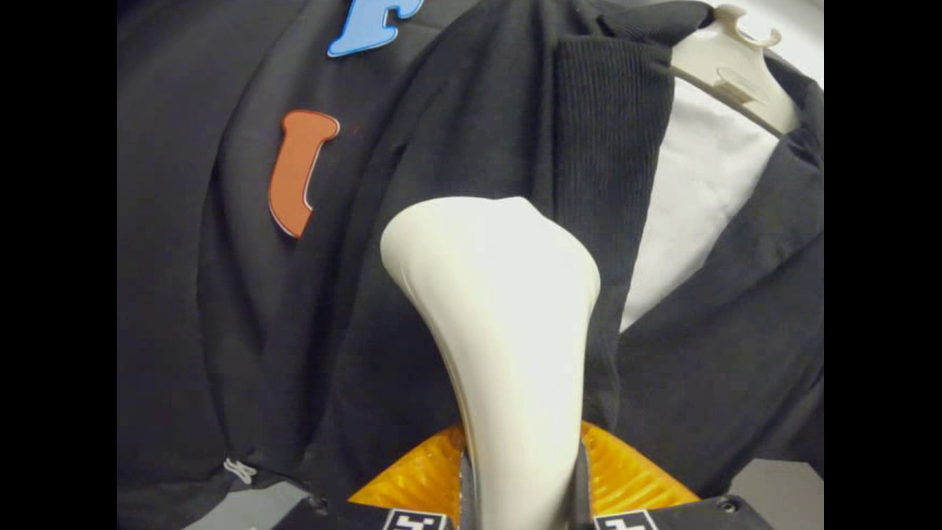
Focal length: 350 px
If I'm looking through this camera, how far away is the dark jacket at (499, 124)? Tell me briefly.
Roughly 6.3 inches.
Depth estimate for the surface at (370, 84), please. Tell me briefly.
It's 24.4 inches away.
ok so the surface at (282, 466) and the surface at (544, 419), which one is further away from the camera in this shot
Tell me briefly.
The more distant is the surface at (282, 466).
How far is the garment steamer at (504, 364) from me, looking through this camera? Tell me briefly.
It's about 4.1 inches away.
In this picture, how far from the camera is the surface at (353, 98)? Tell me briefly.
I'd estimate 25.0 inches.
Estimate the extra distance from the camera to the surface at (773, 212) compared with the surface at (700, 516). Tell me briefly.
Just about 3.7 inches.
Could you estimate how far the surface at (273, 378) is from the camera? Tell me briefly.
9.4 inches.
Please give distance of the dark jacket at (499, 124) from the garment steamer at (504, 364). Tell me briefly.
Close to 5.0 inches.
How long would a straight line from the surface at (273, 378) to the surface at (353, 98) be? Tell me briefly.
It comes to 25.4 inches.
